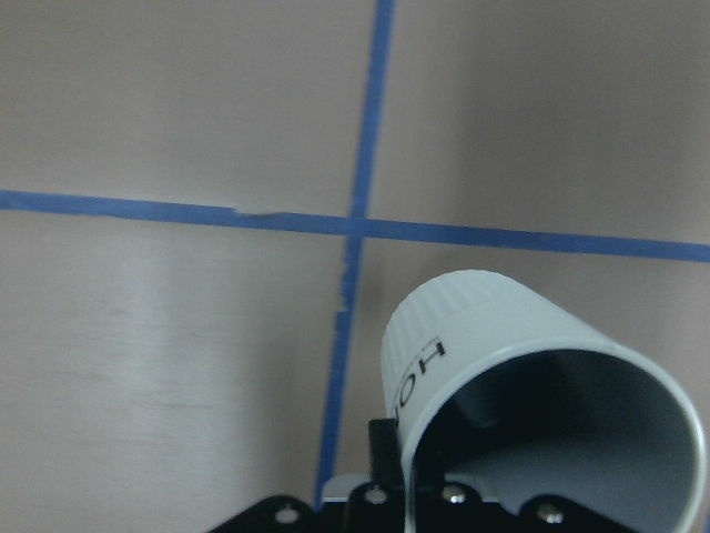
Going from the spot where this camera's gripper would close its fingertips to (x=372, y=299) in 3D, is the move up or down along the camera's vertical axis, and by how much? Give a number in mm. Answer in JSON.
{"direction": "up", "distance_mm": 40}

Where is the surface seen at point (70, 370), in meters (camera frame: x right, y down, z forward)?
(-0.156, 0.056, 0.276)

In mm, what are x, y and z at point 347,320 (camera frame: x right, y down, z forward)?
(-7, 30, 282)

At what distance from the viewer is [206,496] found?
291mm

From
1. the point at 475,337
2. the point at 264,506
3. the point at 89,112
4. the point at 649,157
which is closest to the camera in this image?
the point at 264,506

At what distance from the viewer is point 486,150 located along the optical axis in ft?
0.901

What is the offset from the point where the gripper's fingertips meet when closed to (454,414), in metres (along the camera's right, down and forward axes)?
(0.031, 0.009, 0.071)

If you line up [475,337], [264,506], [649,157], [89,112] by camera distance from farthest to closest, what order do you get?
[649,157] > [89,112] > [475,337] > [264,506]

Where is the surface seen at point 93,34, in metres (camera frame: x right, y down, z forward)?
(-0.132, -0.114, 0.253)

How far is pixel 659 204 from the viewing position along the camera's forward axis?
0.937ft

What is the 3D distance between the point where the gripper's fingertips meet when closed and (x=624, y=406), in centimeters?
7.3

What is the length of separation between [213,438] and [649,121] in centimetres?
29.6

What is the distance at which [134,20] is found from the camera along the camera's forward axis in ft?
0.832

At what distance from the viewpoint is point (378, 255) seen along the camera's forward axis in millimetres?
278

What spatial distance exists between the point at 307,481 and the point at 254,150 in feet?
0.613

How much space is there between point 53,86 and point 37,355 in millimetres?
140

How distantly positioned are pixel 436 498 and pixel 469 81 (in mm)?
218

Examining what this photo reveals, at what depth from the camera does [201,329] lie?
0.277 m

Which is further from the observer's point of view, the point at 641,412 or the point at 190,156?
the point at 190,156

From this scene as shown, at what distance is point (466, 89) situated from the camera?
0.269 meters

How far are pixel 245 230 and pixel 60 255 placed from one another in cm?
9.7

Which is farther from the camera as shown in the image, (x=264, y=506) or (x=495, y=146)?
(x=495, y=146)

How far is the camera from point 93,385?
27.8cm

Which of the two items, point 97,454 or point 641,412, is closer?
point 641,412

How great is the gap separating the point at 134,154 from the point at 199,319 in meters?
0.091

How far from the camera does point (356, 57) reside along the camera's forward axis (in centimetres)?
26.3

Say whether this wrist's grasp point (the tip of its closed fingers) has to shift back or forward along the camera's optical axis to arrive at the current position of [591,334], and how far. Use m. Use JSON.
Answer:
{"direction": "back", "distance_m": 0.019}
